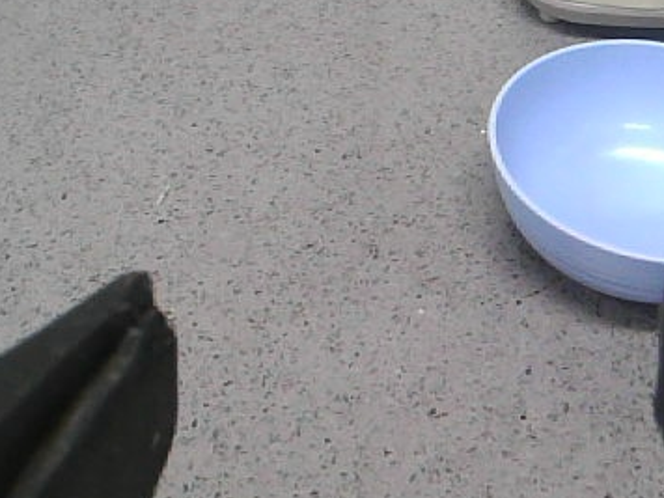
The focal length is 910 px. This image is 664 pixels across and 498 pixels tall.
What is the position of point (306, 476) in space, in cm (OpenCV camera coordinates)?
(-0.8, 7.8, 33.4)

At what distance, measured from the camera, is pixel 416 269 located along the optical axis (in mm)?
392

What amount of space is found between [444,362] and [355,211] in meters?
0.090

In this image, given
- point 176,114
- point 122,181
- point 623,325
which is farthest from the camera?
point 176,114

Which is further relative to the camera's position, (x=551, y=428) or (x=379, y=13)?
(x=379, y=13)

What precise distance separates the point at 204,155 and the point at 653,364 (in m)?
0.228

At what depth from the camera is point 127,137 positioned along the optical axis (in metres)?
0.460

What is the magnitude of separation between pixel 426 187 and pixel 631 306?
0.109m

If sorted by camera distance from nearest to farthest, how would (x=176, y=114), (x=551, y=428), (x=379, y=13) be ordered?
(x=551, y=428) < (x=176, y=114) < (x=379, y=13)

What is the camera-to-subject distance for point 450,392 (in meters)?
0.351

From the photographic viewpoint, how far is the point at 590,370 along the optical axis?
13.93 inches

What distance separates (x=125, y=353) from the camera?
0.327 feet

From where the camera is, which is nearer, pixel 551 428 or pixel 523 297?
pixel 551 428

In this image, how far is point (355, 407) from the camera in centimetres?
35.0

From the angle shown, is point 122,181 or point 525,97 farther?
point 122,181

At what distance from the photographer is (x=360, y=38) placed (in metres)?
0.506

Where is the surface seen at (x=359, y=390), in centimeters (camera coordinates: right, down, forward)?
(1.1, 5.3, 35.5)

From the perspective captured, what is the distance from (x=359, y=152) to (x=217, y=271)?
9.3 centimetres

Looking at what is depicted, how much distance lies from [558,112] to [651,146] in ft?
0.156

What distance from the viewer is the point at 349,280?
0.391m

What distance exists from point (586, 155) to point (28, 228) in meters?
0.252

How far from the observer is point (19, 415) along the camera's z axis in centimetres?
8.3

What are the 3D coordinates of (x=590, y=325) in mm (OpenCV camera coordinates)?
(104, 31, 368)
